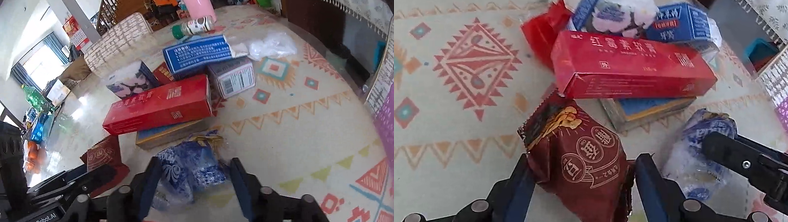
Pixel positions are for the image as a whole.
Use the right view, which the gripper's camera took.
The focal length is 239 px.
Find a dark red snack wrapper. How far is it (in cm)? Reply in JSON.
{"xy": [584, 165], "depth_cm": 10.0}
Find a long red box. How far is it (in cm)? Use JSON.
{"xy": [627, 68], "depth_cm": 15.1}
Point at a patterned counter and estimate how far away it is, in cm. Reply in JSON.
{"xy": [394, 72], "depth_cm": 14.6}
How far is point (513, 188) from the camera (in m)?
0.087
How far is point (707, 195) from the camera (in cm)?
14.6
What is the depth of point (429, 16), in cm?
19.3
